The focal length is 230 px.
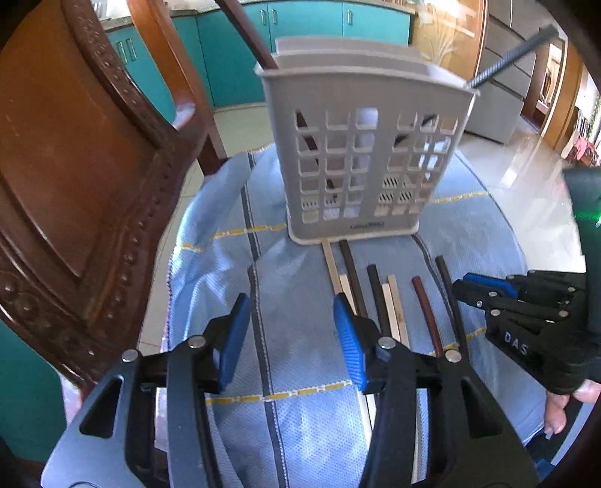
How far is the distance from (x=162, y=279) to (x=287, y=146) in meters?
0.714

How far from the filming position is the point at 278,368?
0.150 m

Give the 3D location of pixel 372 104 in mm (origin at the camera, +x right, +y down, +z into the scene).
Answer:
(45, -76, 106)

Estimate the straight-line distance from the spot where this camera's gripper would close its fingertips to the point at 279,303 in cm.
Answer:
5.3

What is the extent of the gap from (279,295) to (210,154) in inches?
7.98

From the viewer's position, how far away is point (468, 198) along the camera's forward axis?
23.2 centimetres

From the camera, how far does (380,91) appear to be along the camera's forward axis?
0.098 m

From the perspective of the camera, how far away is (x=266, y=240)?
0.214 meters

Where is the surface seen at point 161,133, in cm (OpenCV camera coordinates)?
(-10.8, -9.0, 15.5)

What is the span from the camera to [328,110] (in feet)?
0.361

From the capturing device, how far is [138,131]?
0.438 feet

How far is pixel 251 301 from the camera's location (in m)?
0.181

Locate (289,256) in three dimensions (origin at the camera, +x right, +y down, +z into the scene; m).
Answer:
(-0.002, 0.013, 0.204)

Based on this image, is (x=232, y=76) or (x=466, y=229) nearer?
(x=466, y=229)

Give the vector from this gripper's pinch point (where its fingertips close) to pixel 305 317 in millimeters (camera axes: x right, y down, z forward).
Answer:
(12, 24, 43)

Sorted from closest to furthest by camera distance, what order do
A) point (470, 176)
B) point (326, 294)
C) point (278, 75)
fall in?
point (278, 75) → point (326, 294) → point (470, 176)

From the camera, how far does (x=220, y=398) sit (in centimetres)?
13.3

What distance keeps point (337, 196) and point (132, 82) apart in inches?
7.43

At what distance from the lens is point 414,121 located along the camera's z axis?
0.113 meters

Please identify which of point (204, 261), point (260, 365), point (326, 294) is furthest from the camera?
point (204, 261)

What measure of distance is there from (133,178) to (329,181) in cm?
14.2

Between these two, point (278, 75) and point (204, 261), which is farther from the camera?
point (204, 261)

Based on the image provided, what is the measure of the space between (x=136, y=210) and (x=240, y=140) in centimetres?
111.5

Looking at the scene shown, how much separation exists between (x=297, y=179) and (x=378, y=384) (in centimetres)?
13.1

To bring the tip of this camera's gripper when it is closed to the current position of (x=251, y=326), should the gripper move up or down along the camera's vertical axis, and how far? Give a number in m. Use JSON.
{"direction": "down", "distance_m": 0.031}

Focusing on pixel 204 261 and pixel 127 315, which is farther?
pixel 204 261

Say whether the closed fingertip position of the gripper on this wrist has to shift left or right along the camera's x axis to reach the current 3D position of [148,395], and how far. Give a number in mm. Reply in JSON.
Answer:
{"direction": "left", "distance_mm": 49}
